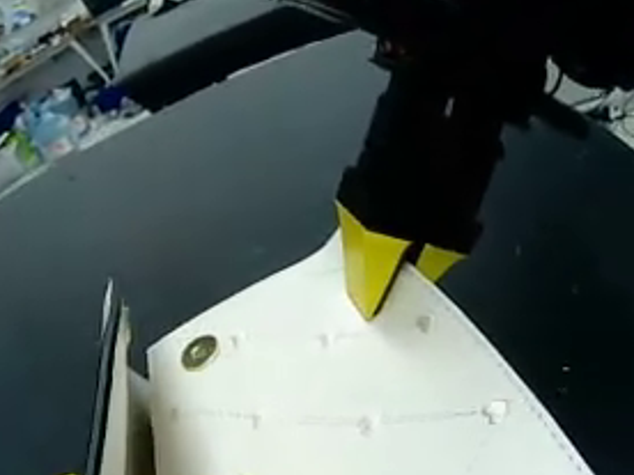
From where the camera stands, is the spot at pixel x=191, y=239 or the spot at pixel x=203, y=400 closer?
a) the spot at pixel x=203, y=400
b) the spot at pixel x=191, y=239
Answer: a
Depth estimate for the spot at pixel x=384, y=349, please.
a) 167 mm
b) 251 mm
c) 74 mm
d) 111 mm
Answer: a
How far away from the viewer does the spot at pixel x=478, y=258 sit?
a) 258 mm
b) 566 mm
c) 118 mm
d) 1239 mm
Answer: a
